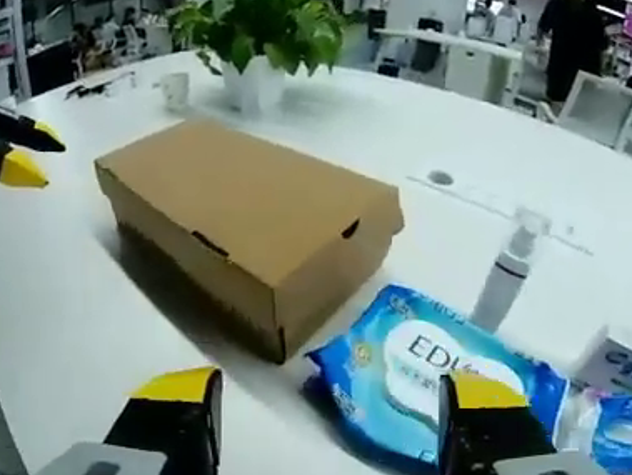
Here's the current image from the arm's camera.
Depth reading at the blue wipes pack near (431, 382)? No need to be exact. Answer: 21 cm
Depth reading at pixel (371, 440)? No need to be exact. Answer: 19 cm
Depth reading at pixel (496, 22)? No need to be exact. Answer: 410 cm
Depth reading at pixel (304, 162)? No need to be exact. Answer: 31 cm
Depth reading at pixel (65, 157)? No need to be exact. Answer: 56 cm
